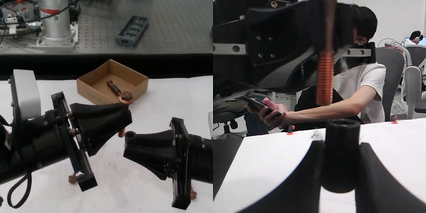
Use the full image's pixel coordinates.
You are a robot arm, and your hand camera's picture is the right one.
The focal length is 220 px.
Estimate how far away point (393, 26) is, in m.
4.391
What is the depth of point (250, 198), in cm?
38.8
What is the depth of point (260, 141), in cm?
62.5
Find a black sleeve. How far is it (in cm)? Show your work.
Position in the image: (342, 136)
Opposite edges: (325, 154), (359, 157)
Size in the image = √((359 − 325)² + (157 − 154)²) = 34 px
Real size ≈ 1.6 cm
Depth = focal length × real size / size in the image = 220 × 1.6 / 34 = 10.4 cm
